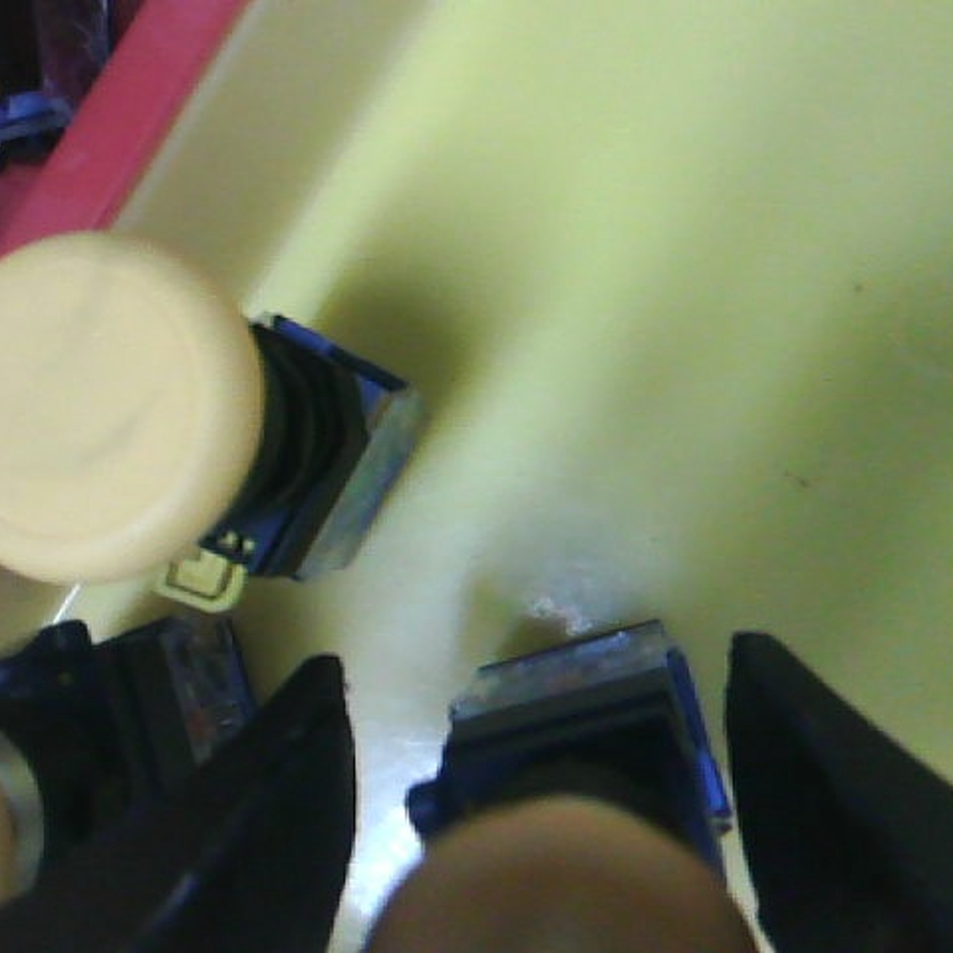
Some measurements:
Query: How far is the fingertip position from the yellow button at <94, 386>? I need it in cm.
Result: 6.4
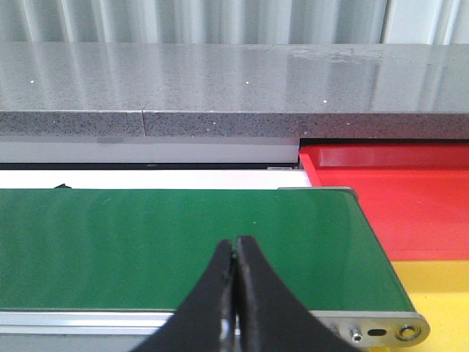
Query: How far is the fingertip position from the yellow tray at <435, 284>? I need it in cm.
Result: 29.2
